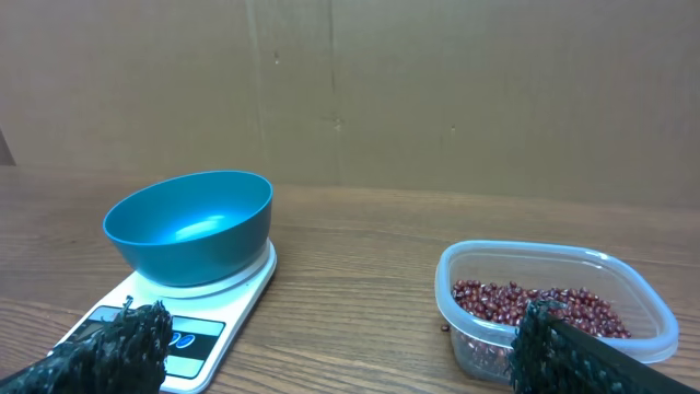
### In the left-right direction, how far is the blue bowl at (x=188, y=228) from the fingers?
left: 19.8 centimetres

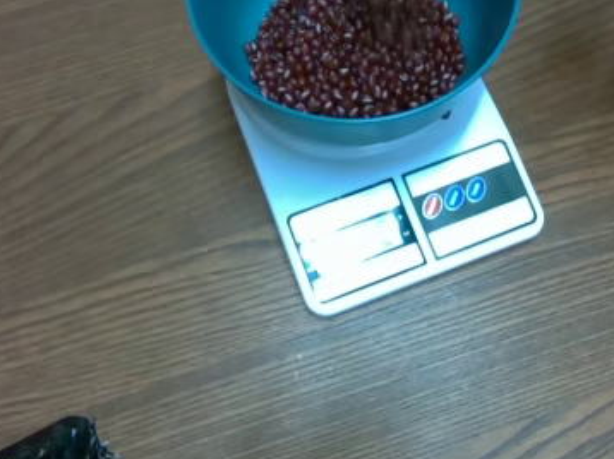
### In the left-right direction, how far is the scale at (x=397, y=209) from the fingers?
right: 1.3 centimetres

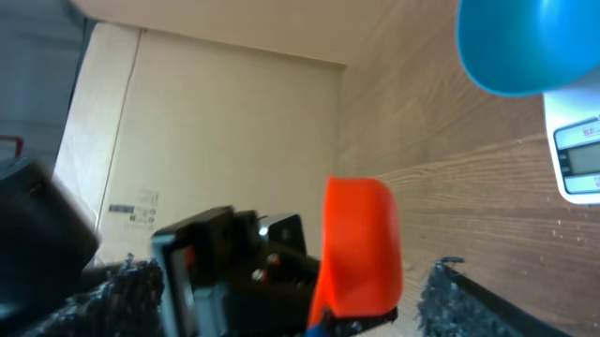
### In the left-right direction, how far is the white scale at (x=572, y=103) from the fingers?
right: 22.2 centimetres

